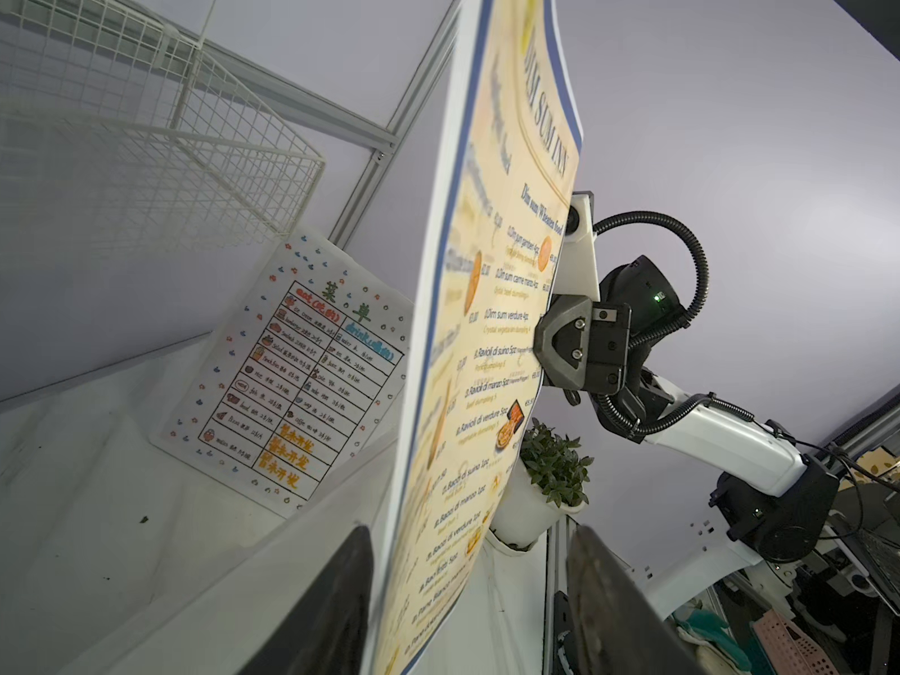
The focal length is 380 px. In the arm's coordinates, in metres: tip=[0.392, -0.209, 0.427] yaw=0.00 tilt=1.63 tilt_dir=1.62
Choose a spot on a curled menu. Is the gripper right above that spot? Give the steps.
Curled menu: pixel (511, 127)
Going straight down, the gripper lands at: (399, 636)
Gap right in the picture ≈ -0.044 m (measured parallel to the ground, though from here the point appears right of the landing spot)
Gap up in the picture ≈ 0.059 m
Picture right, in the arm's axes = (cos(yaw), sin(yaw)) = (cos(0.00), sin(0.00)) = (1.000, 0.000)
Picture up, in the arm's axes = (-sin(yaw), cos(yaw)) = (0.000, 1.000)
Move = gap right × picture right + gap up × picture up = -0.044 × (1.000, 0.000) + 0.059 × (0.000, 1.000) = (-0.044, 0.059) m
Target = tip + move = (0.392, -0.209) + (-0.044, 0.059) = (0.348, -0.150) m
Distance to move = √((-0.044)² + 0.059²) = 0.074 m
Lined up (within 0.02 m)? 0.074 ≥ 0.02, so no
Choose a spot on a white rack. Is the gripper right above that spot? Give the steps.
White rack: pixel (95, 102)
Going straight down, the gripper lands at: (399, 636)
Gap right in the picture ≈ -0.320 m
Gap up in the picture ≈ 0.268 m
Picture right, in the arm's axes = (cos(yaw), sin(yaw)) = (cos(0.00), sin(0.00)) = (1.000, 0.000)
Picture up, in the arm's axes = (-sin(yaw), cos(yaw)) = (0.000, 1.000)
Move = gap right × picture right + gap up × picture up = -0.320 × (1.000, 0.000) + 0.268 × (0.000, 1.000) = (-0.320, 0.268) m
Target = tip + move = (0.392, -0.209) + (-0.320, 0.268) = (0.072, 0.059) m
Distance to move = √((-0.320)² + 0.268²) = 0.417 m
Lined up (within 0.02 m)? 0.417 ≥ 0.02, so no
